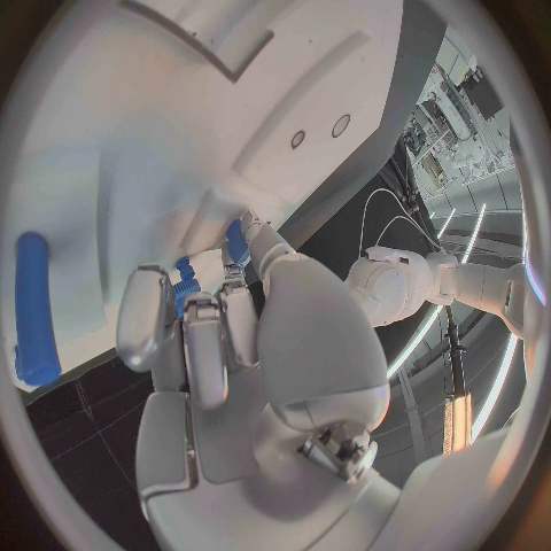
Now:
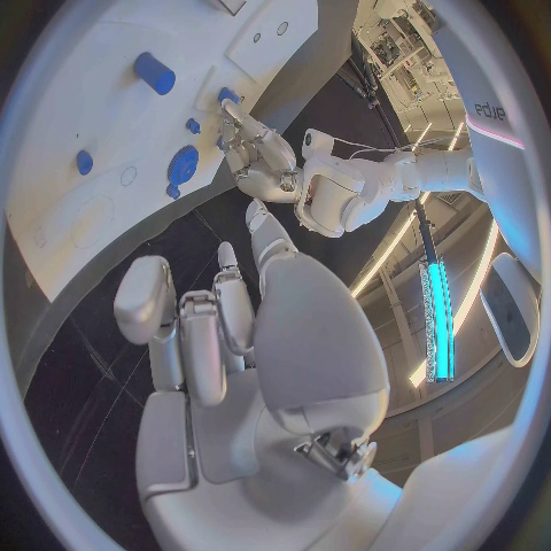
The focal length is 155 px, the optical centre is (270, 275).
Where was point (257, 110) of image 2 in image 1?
[289, 223]
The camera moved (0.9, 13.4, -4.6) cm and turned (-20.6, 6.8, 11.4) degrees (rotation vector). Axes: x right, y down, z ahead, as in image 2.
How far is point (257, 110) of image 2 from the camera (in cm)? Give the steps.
Match in image 1: (289, 223)
Lens distortion: too large to triangulate
Depth by eye ≈ 27.9 cm
